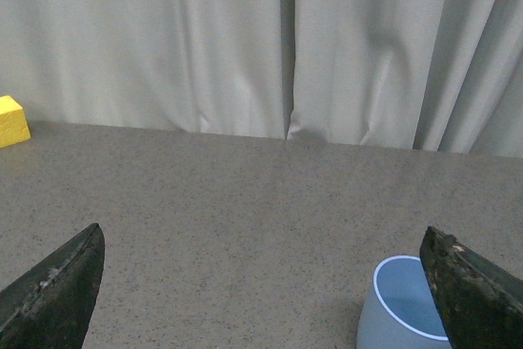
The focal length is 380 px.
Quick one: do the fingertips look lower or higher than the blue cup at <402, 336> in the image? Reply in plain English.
In the image, the fingertips appear higher than the blue cup at <402, 336>.

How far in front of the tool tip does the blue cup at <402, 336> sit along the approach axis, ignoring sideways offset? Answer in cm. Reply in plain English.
The approach depth from the fingertips to the blue cup at <402, 336> is about 10.0cm.

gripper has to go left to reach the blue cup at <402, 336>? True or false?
false

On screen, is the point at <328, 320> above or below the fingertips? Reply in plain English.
In the shot, the point at <328, 320> is below the fingertips.

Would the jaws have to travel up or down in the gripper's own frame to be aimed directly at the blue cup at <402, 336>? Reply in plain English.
To aim directly at the blue cup at <402, 336>, the end effector must shift, in its own frame, down.

